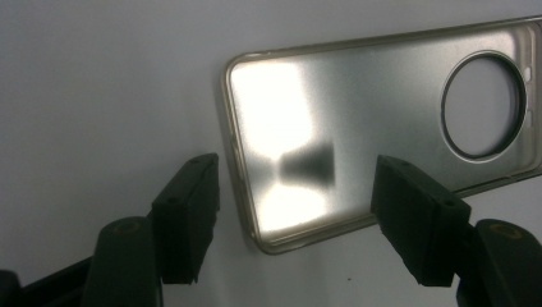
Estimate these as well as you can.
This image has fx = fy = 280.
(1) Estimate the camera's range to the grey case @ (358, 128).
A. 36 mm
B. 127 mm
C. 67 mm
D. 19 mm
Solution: B. 127 mm
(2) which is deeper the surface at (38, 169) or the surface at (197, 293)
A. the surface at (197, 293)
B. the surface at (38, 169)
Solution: A. the surface at (197, 293)
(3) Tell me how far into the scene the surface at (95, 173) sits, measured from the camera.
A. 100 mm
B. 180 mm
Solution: A. 100 mm
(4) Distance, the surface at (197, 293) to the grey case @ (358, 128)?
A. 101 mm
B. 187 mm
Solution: A. 101 mm
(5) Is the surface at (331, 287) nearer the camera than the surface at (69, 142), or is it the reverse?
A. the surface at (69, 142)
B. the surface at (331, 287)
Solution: A. the surface at (69, 142)
